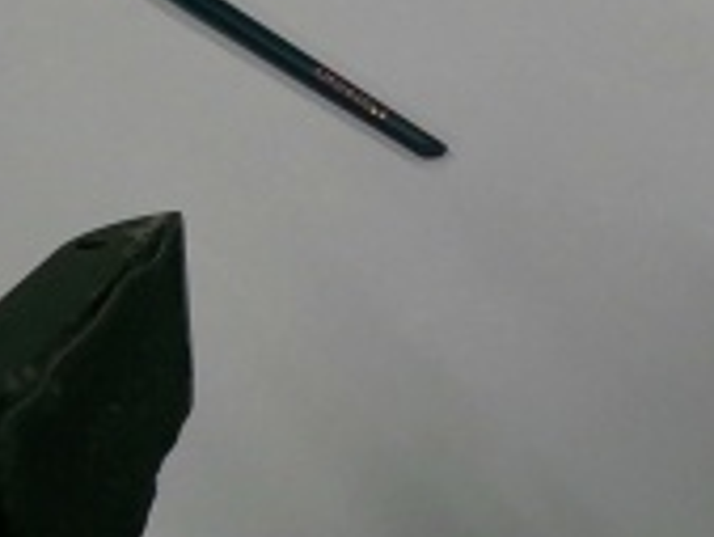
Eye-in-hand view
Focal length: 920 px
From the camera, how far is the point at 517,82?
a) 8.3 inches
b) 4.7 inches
a
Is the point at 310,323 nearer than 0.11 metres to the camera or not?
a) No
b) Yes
a
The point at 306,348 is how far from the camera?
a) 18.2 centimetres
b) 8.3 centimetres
a
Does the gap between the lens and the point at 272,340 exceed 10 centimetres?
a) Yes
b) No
a
